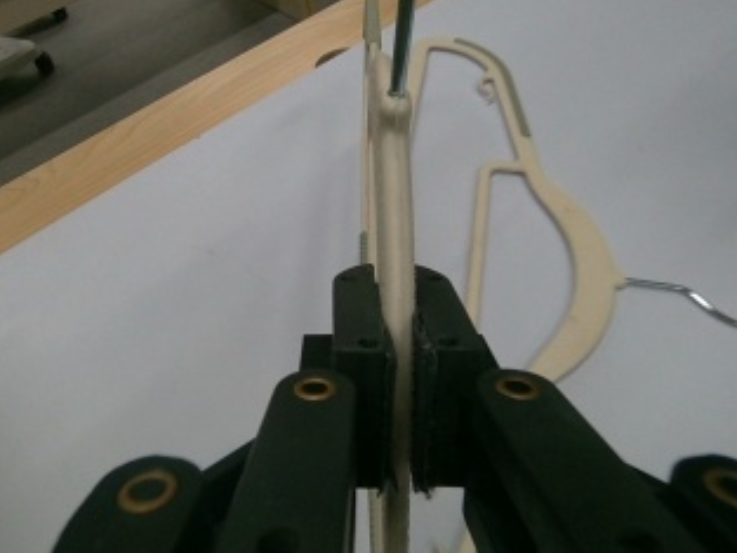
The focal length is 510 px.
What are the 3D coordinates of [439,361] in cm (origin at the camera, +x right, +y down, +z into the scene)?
(1.1, 1.3, 7.9)

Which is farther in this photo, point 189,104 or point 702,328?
point 189,104

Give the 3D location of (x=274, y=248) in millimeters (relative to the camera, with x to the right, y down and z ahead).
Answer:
(-54, -16, 290)

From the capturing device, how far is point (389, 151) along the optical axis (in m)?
0.090

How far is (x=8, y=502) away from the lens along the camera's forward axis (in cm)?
21.8

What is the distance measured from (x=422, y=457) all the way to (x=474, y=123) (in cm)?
29.2

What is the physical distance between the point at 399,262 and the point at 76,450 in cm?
21.6

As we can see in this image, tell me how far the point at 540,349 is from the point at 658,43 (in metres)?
0.265

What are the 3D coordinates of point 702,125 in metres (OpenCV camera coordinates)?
(0.201, -0.091, 0.320)

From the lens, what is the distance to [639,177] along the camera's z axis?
0.986ft

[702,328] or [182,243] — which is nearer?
[702,328]

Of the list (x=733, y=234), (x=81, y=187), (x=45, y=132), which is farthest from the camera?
(x=45, y=132)

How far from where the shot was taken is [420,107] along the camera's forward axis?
0.351 metres

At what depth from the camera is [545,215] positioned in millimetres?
289

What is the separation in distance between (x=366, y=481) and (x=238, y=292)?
0.680ft

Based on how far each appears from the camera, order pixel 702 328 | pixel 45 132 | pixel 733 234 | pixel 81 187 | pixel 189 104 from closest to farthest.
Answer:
pixel 702 328 → pixel 733 234 → pixel 81 187 → pixel 189 104 → pixel 45 132

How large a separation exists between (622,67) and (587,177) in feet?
0.366

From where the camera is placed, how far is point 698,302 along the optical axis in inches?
9.92

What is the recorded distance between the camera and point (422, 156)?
0.323 metres

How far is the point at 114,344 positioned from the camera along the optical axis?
261mm

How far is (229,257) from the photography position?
0.289m

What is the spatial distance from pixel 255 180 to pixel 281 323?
10.9 cm
